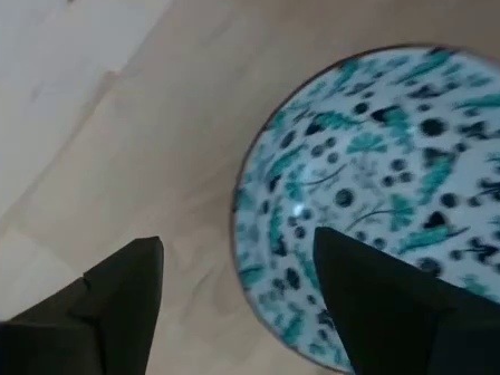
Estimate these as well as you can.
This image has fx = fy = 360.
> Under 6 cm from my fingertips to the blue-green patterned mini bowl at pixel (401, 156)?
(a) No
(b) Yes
a
